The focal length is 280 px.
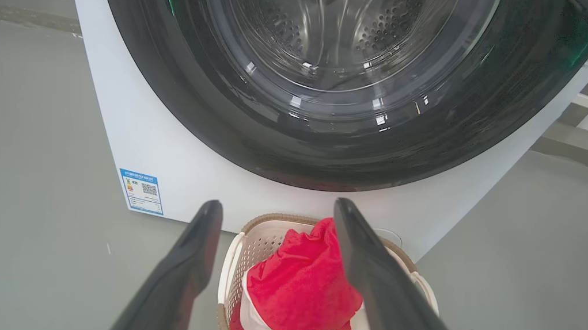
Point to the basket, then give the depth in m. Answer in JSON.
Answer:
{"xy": [249, 243], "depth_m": 0.452}

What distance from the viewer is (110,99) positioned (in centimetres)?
40.6

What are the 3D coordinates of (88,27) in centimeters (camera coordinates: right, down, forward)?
(-25.9, -17.5, 33.8)

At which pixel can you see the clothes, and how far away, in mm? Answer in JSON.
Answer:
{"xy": [300, 288], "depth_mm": 392}

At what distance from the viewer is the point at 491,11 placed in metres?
0.306

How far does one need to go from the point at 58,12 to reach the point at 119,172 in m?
0.941

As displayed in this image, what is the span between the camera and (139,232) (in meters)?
0.543

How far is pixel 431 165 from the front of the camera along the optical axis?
1.247 ft

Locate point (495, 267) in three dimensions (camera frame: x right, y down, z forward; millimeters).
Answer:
(556, 284, 772)

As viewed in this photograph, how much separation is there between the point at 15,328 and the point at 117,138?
33.9cm

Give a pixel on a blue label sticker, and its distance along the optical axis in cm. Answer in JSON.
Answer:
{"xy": [142, 190], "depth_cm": 52.3}

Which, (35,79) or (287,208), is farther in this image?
(35,79)

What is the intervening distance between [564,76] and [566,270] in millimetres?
903

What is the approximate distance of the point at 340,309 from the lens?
40.0 cm

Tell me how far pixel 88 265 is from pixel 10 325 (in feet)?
0.445

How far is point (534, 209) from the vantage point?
1057 millimetres

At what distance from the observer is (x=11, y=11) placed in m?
0.940

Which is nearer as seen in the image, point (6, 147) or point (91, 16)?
point (91, 16)

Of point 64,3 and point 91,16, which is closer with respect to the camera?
point 91,16

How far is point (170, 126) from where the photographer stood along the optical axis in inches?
16.76
